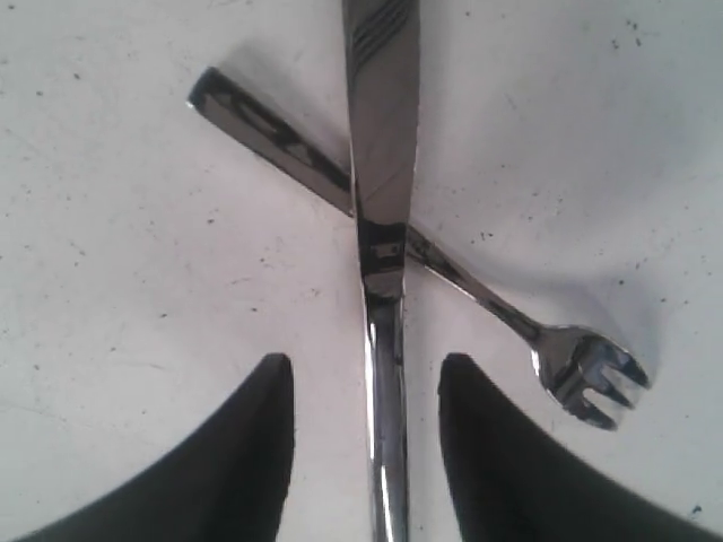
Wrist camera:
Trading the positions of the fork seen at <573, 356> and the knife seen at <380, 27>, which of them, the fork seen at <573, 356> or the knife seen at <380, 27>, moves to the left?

the fork

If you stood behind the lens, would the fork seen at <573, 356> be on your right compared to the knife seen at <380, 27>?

yes

